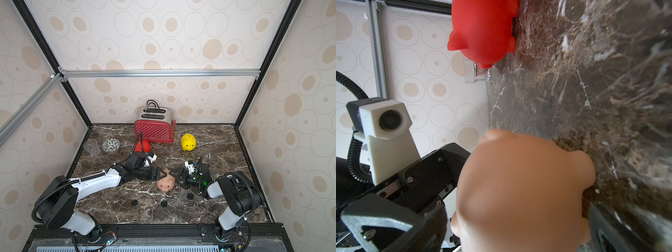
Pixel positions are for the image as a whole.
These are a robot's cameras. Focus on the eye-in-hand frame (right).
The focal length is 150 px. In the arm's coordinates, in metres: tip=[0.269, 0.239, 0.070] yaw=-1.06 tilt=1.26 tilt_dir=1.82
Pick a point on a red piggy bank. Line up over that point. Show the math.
Red piggy bank: at (483, 31)
Where the gripper would land: (594, 193)
Offset right in the image: about -0.177 m
Offset up in the image: about 0.157 m
Image right, in the arm's axes = (cos(yaw), sin(yaw)) = (cos(-1.06), sin(-1.06)) = (0.489, -0.872)
Image up, in the arm's axes = (-sin(yaw), cos(yaw)) = (0.872, 0.489)
Move = offset right * image right + offset up * image up = -0.177 * (0.489, -0.872) + 0.157 * (0.872, 0.489) = (0.050, 0.231) m
New position = tip + move = (0.269, 0.239) + (0.050, 0.231) = (0.319, 0.470) m
Length of the move = sqrt(0.050^2 + 0.231^2) = 0.236 m
Lined up before the move (within 0.02 m)? 0.236 >= 0.02, so no
